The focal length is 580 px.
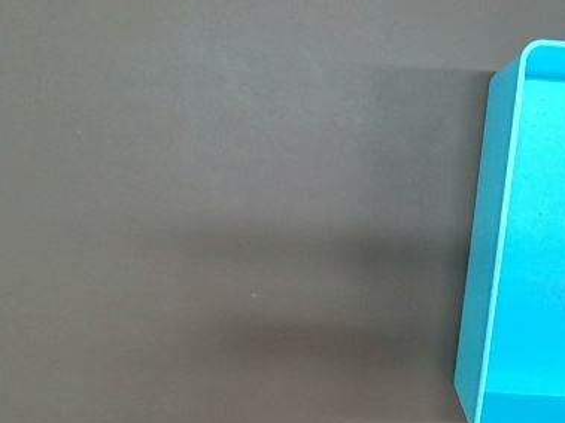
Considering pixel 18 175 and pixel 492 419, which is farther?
pixel 18 175

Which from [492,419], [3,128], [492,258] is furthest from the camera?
[3,128]

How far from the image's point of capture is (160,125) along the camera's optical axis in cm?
53.3

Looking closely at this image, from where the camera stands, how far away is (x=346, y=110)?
52.6 centimetres

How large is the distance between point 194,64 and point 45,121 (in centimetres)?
14.5

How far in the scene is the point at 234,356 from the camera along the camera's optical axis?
551 mm

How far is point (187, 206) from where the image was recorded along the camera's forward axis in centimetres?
53.9

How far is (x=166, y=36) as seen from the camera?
52.5cm

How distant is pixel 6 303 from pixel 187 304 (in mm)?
174

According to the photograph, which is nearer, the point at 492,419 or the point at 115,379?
the point at 492,419

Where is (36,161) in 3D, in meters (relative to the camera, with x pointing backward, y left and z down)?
(-0.540, 0.225, -0.045)

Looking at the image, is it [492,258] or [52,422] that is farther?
[52,422]

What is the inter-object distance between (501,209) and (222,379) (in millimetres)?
304

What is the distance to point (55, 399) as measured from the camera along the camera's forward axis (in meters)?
0.561

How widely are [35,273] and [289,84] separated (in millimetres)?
297

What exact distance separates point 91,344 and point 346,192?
28.5 centimetres

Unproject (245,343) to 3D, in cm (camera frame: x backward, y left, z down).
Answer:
(-54.9, 3.6, 12.8)

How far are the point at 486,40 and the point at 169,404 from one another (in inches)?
17.73

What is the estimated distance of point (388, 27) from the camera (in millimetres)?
518

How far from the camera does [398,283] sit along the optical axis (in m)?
0.539

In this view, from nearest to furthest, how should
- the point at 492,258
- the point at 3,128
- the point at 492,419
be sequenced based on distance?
the point at 492,258 → the point at 492,419 → the point at 3,128

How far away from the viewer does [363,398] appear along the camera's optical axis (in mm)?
550

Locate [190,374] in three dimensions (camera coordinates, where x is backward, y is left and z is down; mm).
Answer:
(-554, 90, 160)
